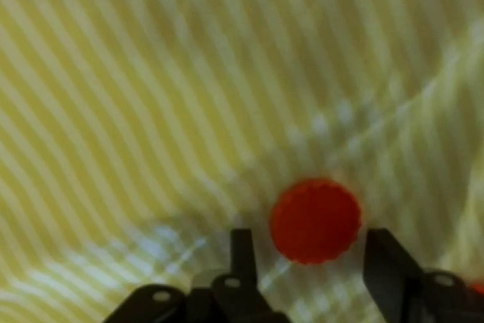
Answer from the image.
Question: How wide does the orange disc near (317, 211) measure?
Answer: 3.1 cm

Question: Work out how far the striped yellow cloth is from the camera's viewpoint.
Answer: 14.6 cm

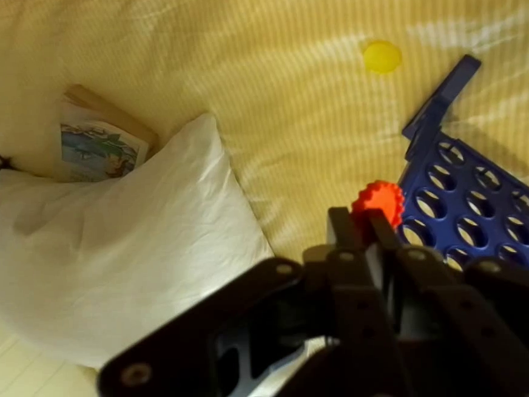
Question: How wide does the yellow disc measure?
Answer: 3.2 cm

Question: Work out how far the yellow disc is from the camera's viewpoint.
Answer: 38.5 cm

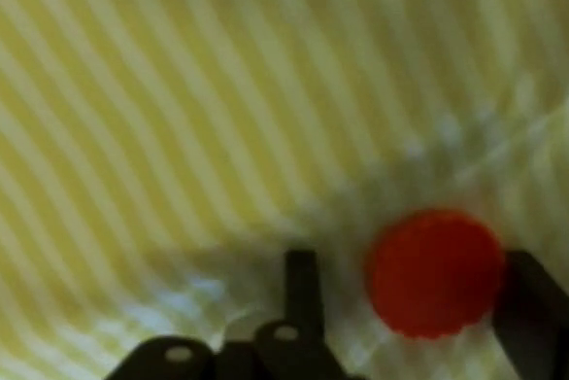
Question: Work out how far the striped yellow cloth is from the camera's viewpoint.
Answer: 14.0 cm

